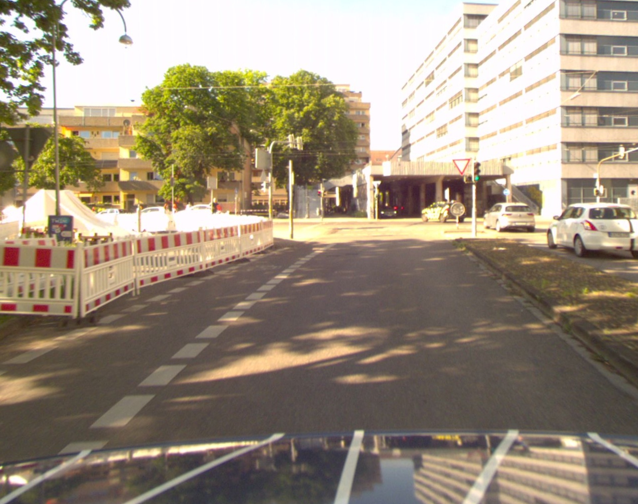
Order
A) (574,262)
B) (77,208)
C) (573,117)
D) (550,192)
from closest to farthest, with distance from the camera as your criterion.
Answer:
(574,262) → (77,208) → (573,117) → (550,192)

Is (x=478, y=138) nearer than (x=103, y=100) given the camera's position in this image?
No

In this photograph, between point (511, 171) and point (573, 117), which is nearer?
point (573, 117)

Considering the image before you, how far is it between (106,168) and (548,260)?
198 feet

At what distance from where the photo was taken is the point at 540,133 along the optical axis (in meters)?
48.1

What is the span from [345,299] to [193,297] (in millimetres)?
2900

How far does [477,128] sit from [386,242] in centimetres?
5456

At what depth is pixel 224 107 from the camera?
161 feet

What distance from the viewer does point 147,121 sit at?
5329 centimetres

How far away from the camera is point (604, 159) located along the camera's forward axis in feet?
123

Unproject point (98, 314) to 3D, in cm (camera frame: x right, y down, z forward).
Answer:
(-318, 87, 713)

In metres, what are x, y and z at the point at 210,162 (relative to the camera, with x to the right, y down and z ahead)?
(-11.76, -10.07, 51.13)

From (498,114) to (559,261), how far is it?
2184 inches

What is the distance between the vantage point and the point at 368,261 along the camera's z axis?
12.8 metres

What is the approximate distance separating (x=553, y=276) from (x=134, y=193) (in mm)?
58392

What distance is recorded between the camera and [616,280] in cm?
893

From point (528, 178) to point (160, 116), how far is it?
45657 mm

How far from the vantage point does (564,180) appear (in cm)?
4457

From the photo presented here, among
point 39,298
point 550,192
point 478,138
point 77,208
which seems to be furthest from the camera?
point 478,138

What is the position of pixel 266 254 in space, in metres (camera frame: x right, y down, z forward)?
(-1.60, 0.04, 14.83)

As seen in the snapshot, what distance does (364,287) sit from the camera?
29.4 ft

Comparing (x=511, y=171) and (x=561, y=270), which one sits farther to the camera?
(x=511, y=171)

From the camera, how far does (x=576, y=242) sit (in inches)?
471
